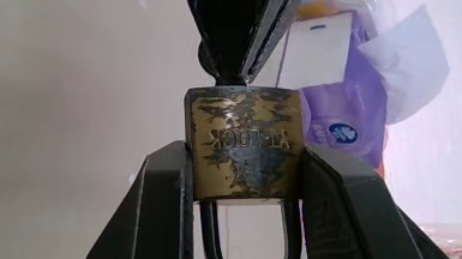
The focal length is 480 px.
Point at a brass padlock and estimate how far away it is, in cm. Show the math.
Pixel: (244, 130)
Edge pixels: (189, 144), (303, 141)
Span in pixels = √((303 - 189)² + (144 - 141)²) = 114 px
True span ≈ 2.3 cm
Distance = focal length × true span / span in pixels = 480 × 2.3 / 114 = 9.7 cm
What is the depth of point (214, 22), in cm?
10.0
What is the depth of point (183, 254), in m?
0.066
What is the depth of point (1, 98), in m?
0.168
